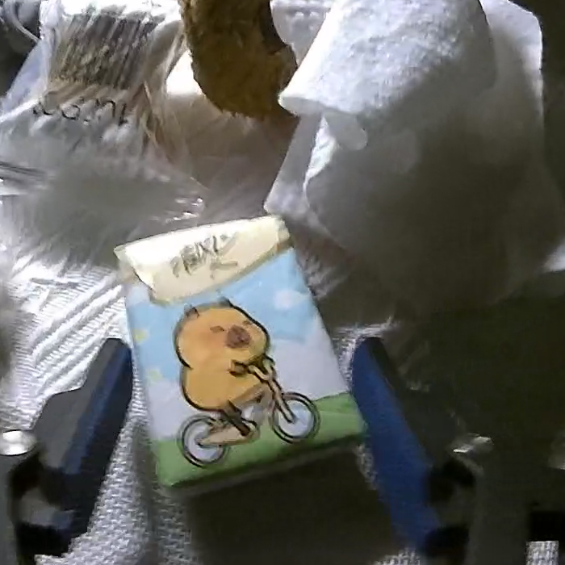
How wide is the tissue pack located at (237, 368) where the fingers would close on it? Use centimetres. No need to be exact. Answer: The true width of the tissue pack located at (237, 368) is 4 cm.
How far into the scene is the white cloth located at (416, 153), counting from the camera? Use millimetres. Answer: The white cloth located at (416, 153) is at a depth of 114 mm.
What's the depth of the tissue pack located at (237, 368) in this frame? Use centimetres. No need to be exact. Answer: The depth of the tissue pack located at (237, 368) is 10 cm.
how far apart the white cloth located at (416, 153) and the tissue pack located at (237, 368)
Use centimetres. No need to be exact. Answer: The real-world distance between the white cloth located at (416, 153) and the tissue pack located at (237, 368) is approximately 7 cm.
